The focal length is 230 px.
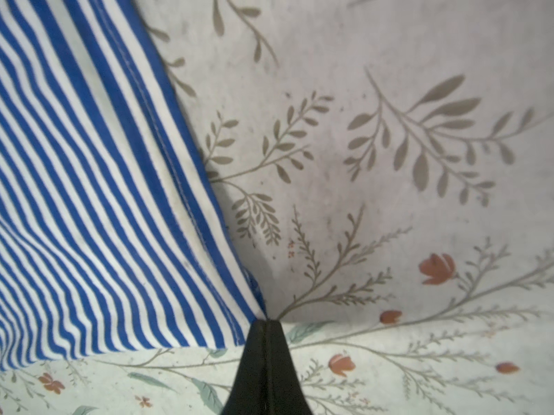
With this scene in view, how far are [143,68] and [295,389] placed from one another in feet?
0.34

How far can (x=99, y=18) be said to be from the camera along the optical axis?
2.84 inches

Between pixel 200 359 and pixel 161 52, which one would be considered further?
pixel 200 359

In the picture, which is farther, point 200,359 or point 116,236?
point 200,359

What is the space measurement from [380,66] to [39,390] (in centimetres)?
26.2

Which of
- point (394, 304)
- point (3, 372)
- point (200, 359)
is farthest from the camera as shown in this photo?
point (3, 372)

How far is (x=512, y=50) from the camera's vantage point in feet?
0.21

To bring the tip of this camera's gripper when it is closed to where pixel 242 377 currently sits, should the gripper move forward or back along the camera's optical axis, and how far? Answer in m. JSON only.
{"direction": "back", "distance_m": 0.030}

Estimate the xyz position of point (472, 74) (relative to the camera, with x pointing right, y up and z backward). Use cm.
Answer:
(5.4, 3.5, -6.6)

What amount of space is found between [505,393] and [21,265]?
0.743ft

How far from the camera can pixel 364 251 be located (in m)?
0.09

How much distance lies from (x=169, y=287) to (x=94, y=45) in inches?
3.59

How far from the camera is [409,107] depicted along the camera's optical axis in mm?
71

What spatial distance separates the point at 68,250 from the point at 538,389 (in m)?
0.20

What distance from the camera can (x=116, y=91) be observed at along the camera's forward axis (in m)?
0.08

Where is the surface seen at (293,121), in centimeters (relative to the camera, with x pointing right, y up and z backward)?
(0.5, 2.7, -7.6)

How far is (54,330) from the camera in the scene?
4.93 inches

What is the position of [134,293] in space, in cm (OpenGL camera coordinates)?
(-6.8, -3.8, -10.8)

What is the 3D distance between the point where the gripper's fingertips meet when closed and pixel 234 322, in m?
0.02

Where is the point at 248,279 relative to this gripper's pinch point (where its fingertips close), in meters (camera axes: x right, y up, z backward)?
(-0.007, 0.020, -0.002)

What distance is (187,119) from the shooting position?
0.08 metres

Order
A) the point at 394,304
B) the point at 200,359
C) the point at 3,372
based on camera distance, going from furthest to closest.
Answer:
1. the point at 3,372
2. the point at 200,359
3. the point at 394,304

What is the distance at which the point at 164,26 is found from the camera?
0.07m

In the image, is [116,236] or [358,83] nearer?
[358,83]

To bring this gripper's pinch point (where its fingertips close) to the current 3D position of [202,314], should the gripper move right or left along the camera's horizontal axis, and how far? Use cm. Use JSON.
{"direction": "left", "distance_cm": 2.9}

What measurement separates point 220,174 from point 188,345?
0.273ft

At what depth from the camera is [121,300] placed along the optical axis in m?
0.11
